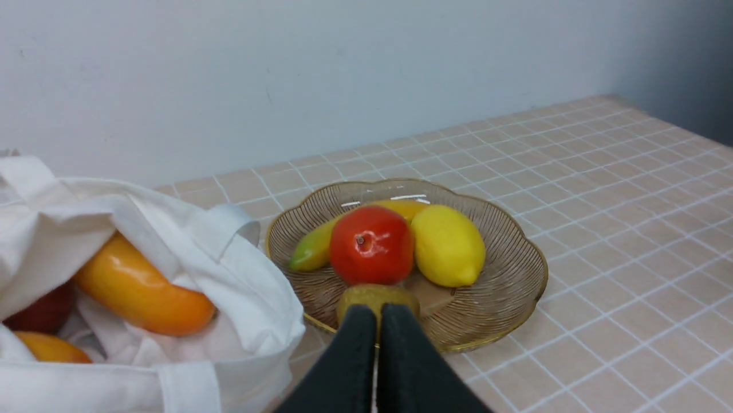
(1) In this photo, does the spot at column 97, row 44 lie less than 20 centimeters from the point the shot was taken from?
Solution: No
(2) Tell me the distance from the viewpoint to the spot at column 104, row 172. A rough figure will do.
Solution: About 58 centimeters
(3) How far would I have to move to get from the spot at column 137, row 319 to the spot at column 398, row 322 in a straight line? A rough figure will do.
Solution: About 32 centimeters
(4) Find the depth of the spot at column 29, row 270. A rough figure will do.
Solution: About 31 centimeters
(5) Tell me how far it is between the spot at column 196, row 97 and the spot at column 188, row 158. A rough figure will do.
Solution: About 8 centimeters
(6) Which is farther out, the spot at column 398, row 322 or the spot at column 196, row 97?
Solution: The spot at column 196, row 97
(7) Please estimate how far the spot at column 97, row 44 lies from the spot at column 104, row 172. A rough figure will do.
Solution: About 14 centimeters
